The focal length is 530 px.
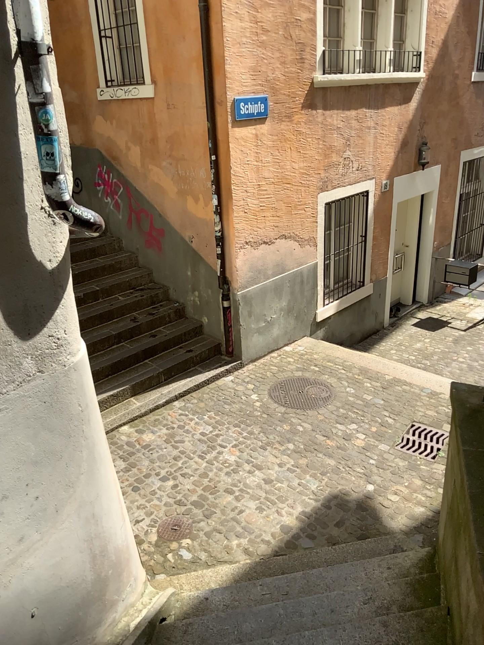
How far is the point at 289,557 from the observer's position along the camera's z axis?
3.51m

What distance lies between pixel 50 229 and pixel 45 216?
47 millimetres

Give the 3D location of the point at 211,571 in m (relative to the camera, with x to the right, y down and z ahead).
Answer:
(-0.20, 1.61, 3.43)

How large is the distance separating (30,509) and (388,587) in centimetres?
199

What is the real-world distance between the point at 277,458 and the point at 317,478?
47 centimetres

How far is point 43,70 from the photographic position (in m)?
1.55

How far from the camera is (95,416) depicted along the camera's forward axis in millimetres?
2232

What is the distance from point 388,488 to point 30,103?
3.88 m

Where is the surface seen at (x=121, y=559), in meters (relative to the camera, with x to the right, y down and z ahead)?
(-0.59, 1.16, 2.60)

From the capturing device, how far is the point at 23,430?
187 centimetres

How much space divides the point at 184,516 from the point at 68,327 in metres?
2.52

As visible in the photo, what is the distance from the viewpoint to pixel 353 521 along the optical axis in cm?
391

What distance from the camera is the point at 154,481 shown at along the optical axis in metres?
4.50

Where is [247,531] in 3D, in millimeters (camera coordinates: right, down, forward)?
(29, 1529, 3875)

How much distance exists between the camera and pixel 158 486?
14.5ft

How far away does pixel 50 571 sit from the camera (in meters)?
2.09

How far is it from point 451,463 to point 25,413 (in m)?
2.10

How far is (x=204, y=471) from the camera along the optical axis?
4.66 metres
